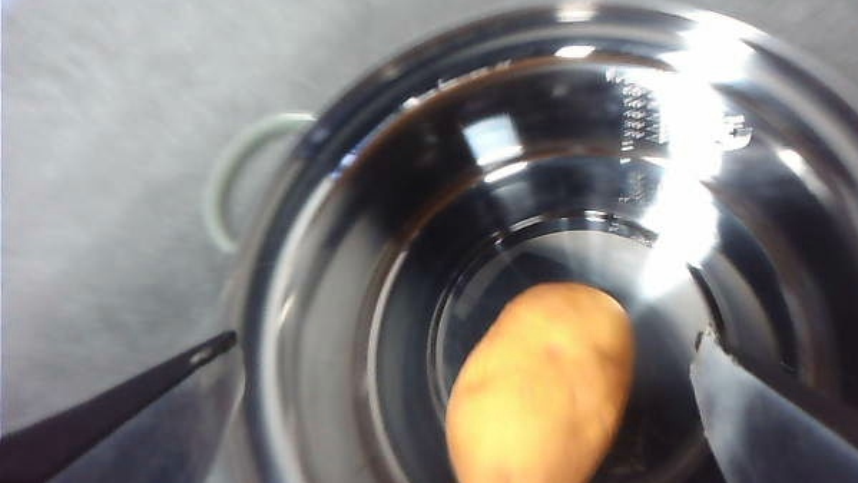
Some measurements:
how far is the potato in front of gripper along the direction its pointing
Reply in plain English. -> Only counting the approach direction, the potato is forward of the fingertip plane by 2.8 in.
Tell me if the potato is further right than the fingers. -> yes
